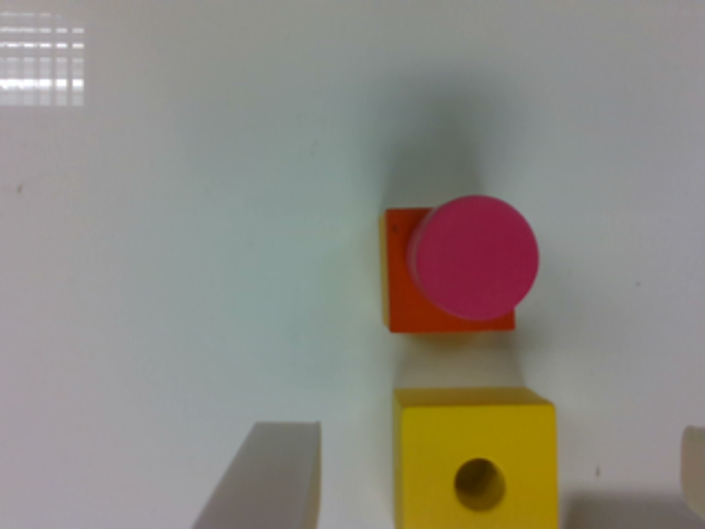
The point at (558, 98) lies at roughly 24.5 cm from the camera.
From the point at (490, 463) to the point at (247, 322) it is 9.6 cm.
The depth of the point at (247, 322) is 24.3 cm.
